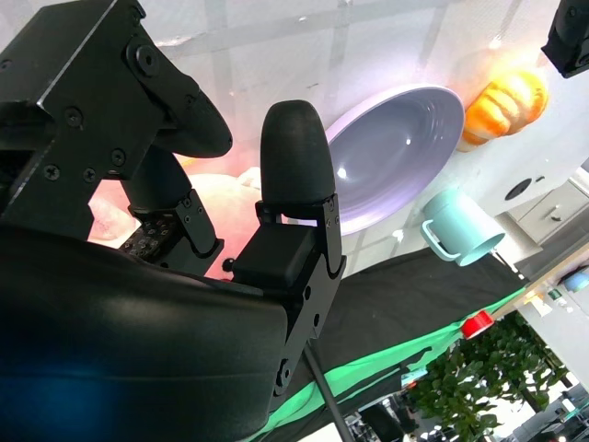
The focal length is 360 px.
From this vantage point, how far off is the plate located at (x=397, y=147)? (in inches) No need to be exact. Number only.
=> 15
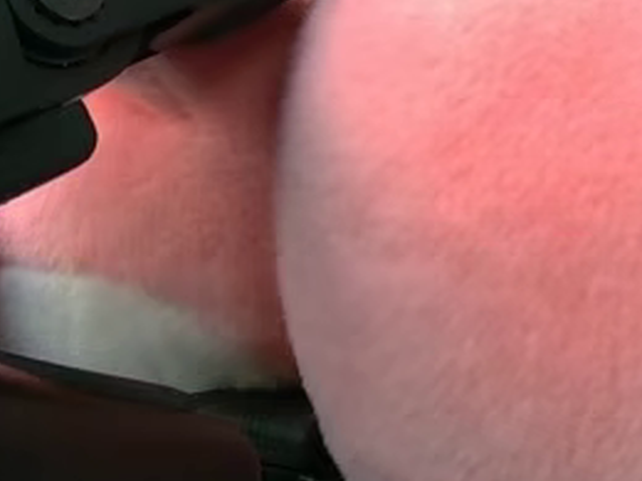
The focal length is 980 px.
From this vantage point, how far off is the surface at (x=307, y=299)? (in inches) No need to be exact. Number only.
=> 4
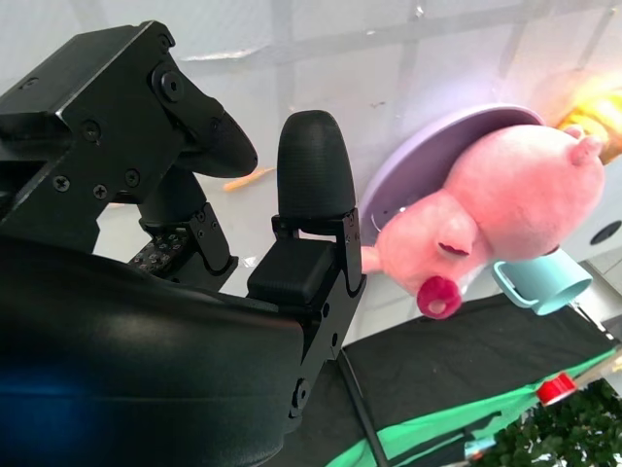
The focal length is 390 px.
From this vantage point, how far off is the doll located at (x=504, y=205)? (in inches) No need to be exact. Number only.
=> 11
